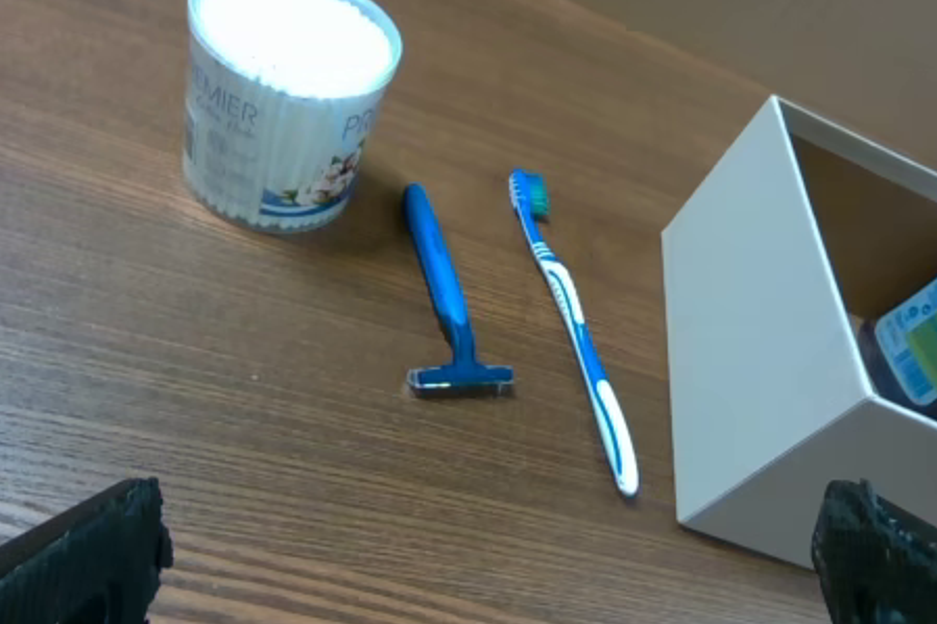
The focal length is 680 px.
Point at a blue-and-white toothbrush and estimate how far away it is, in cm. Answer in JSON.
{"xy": [526, 182], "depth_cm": 36.9}
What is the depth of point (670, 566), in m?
0.255
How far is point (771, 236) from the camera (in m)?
0.278
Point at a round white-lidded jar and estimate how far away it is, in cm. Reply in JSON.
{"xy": [295, 42], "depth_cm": 25.2}
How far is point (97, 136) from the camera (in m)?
0.288
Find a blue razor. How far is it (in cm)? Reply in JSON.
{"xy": [462, 378], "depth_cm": 26.8}
